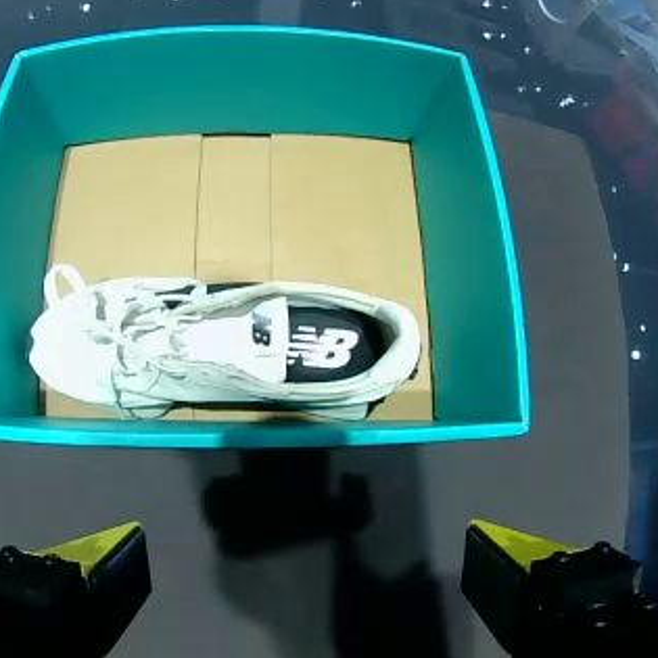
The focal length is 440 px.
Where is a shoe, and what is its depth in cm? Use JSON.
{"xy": [132, 345], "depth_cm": 26.5}
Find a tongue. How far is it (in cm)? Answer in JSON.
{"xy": [247, 339], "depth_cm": 27.0}
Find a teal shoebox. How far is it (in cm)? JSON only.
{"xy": [178, 80], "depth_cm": 30.2}
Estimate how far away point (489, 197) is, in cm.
27.6
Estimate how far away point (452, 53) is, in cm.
27.6
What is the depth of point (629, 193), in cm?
47.1
